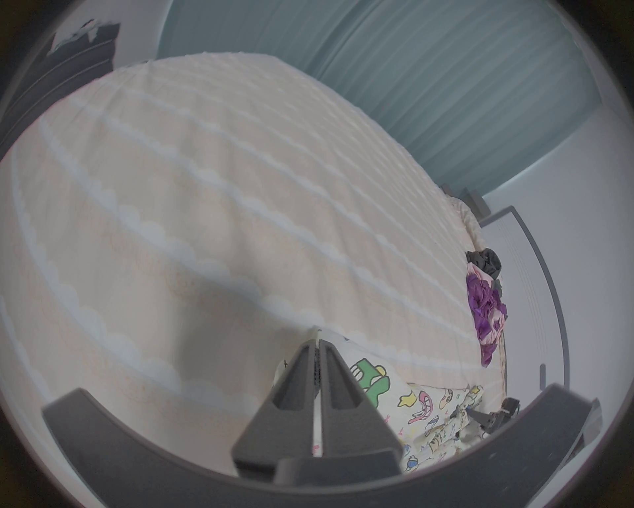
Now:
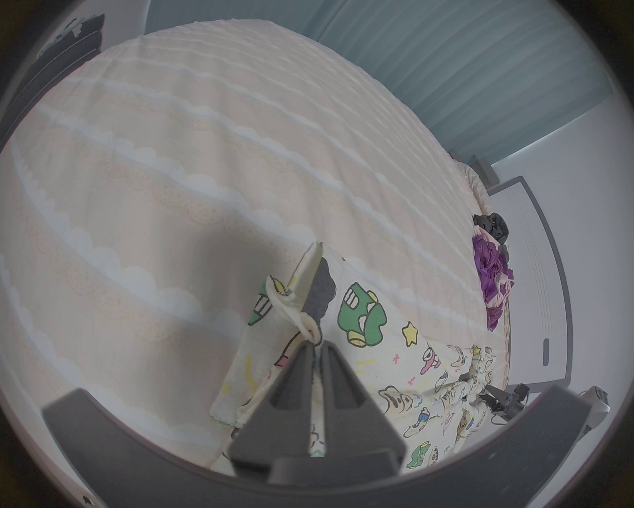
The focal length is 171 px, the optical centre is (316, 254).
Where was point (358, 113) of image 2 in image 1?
[359, 167]
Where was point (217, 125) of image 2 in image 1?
[226, 196]
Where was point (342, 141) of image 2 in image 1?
[346, 204]
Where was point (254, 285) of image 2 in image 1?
[267, 370]
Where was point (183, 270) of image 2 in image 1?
[204, 361]
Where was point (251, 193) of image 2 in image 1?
[263, 279]
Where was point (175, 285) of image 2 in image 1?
[198, 375]
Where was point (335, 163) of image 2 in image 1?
[340, 233]
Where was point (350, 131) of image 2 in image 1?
[353, 190]
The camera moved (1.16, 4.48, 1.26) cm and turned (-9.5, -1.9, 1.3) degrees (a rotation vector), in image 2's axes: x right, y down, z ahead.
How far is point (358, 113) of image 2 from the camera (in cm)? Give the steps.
Match in image 1: (359, 167)
Lens distortion: too large to triangulate
Depth ≈ 27.9 cm
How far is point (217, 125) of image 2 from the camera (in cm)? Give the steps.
Match in image 1: (226, 196)
Lens distortion: too large to triangulate
Depth ≈ 12.2 cm
